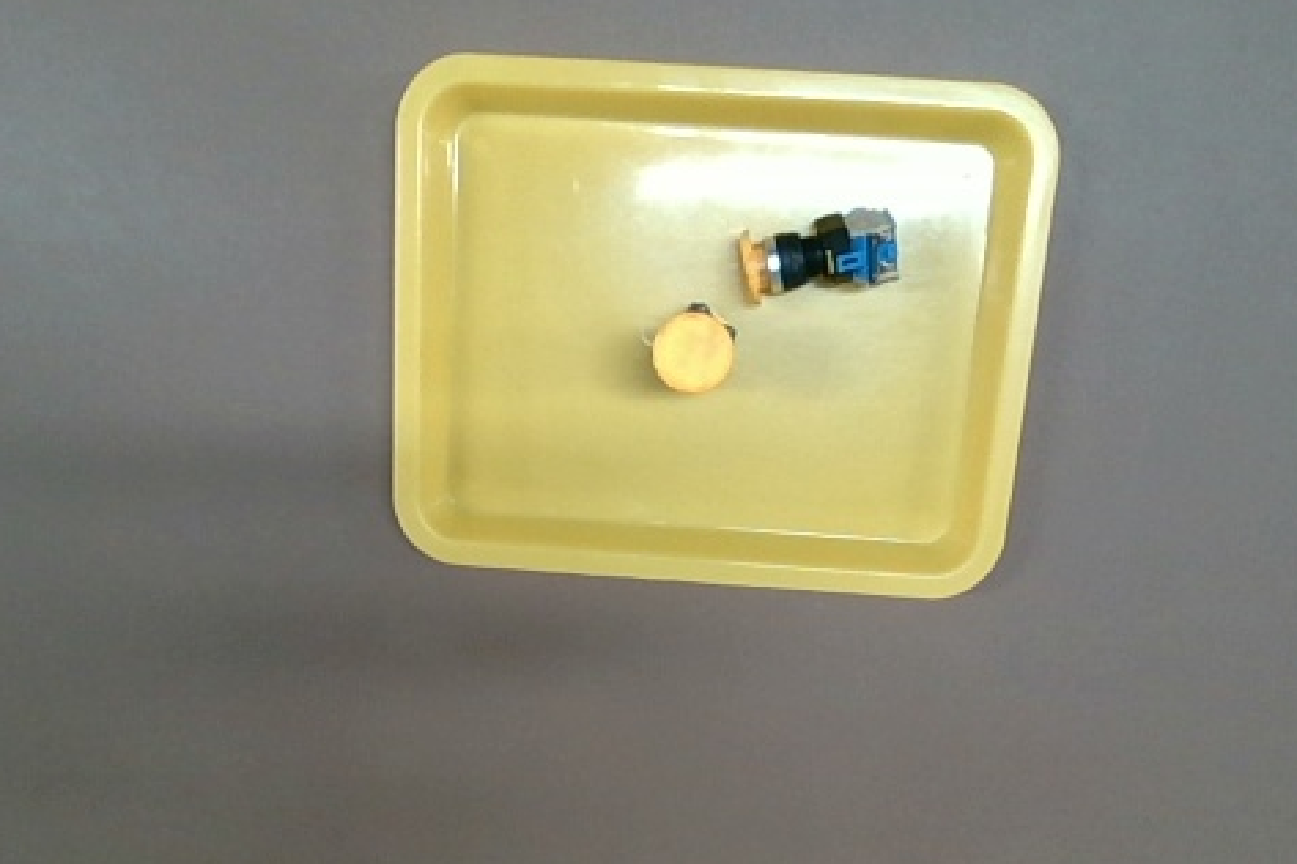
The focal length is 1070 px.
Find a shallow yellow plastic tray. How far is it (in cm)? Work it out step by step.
Location: (574, 196)
Edge pixels: (395, 304), (1029, 345)
Apparent span = √((1029 − 395)² + (345 − 304)²) = 635 px
Actual span ≈ 33.1 cm
Depth = focal length × actual span ÷ apparent span = 1070 × 33.1 ÷ 635 = 55.8 cm
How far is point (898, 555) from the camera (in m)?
0.589
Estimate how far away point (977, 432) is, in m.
0.571
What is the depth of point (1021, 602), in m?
0.600
